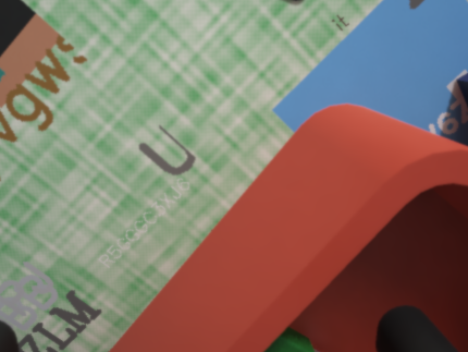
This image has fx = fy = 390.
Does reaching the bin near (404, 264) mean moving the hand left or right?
Right.
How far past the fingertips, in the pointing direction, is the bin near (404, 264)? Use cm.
5.6 cm.
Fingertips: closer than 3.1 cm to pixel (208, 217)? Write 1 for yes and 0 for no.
0
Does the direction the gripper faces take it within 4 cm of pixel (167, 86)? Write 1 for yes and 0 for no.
0
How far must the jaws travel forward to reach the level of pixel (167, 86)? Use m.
0.053 m.
